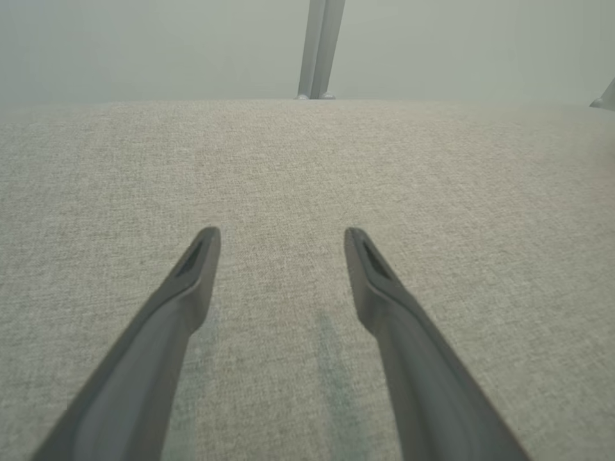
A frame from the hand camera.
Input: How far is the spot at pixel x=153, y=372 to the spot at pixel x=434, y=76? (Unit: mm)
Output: 877
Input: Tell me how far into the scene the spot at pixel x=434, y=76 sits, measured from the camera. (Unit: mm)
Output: 767
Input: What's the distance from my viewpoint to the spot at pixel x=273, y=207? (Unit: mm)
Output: 169
